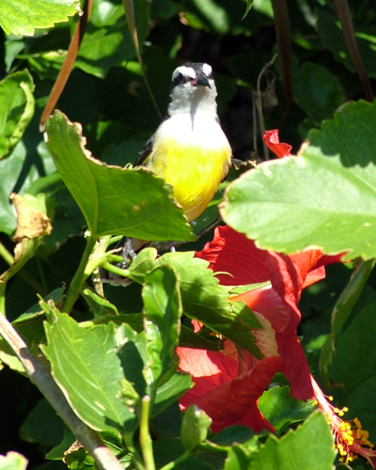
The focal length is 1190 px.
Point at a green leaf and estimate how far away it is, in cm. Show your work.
Pixel: (114, 191)
Endpoints: (46, 129), (193, 238)
Size in the image = sqrt((193 - 46)^2 + (238 - 129)^2) = 183 px
Real size ≈ 7.9 cm
Distance = focal length * real size / size in the image = 1190 * 7.9 / 183 = 51.4 cm
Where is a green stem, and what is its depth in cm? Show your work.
Pixel: (79, 277)
Endpoints: (66, 312), (93, 239)
Size in the image = sqrt((93 - 66)^2 + (312 - 239)^2) = 78 px
Real size ≈ 3.5 cm
Distance = focal length * real size / size in the image = 1190 * 3.5 / 78 = 53.4 cm
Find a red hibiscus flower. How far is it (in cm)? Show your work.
Pixel: (275, 339)
Endpoints: (232, 422), (270, 251)
Size in the image = sqrt((270 - 232)^2 + (422 - 251)^2) = 175 px
Real size ≈ 7.8 cm
Distance = focal length * real size / size in the image = 1190 * 7.8 / 175 = 53.0 cm
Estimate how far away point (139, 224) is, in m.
0.523
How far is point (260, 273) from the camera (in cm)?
56.4
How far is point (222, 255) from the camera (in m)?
0.564
